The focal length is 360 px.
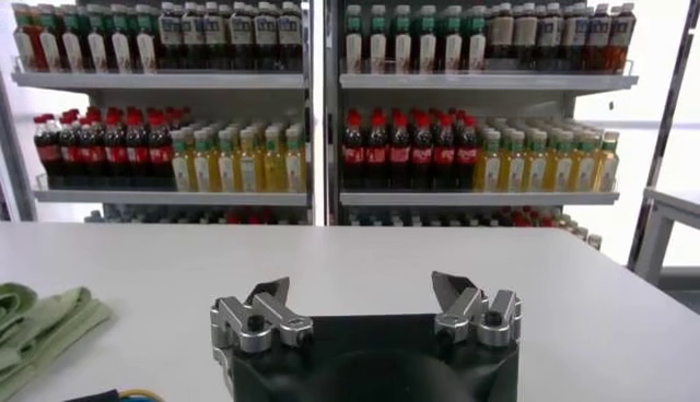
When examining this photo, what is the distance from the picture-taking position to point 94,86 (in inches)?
42.69

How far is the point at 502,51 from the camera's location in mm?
1072

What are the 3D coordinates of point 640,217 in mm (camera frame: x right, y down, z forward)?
(846, 38, 1062)

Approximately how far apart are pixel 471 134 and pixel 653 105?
3.514 feet

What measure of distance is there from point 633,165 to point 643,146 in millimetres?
88

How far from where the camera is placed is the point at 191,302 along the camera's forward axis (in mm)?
438

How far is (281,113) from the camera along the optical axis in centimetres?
141.2

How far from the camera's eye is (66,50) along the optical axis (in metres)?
1.081

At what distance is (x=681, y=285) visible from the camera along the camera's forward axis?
1.950 meters

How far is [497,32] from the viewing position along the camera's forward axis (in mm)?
1056

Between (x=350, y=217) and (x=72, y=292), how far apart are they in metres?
0.983

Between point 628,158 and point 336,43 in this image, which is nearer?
point 336,43

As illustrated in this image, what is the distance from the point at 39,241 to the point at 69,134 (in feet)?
2.295

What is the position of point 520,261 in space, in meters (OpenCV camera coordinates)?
(0.251, 0.085, 0.546)

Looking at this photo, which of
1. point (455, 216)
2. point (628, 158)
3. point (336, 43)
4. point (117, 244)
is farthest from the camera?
point (628, 158)

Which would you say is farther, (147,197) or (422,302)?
(147,197)

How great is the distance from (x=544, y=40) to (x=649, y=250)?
2.173ft

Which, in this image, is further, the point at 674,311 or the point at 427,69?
the point at 427,69

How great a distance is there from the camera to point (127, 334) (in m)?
0.379

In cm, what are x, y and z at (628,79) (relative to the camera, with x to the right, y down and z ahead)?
(80.4, -37.0, 105.4)

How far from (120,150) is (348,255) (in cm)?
95.0

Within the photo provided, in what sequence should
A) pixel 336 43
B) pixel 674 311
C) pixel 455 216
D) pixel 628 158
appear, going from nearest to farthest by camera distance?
pixel 674 311 < pixel 336 43 < pixel 455 216 < pixel 628 158

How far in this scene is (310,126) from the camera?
983 millimetres
